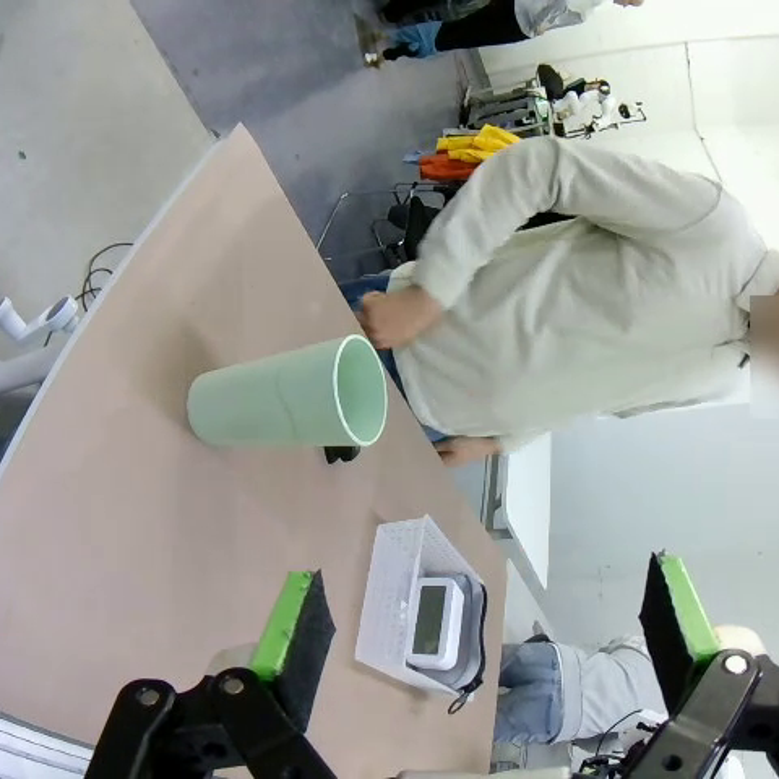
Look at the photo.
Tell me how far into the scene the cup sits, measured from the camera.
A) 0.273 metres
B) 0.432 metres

B) 0.432 metres

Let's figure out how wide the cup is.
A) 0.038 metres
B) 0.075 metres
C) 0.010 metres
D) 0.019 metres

B) 0.075 metres

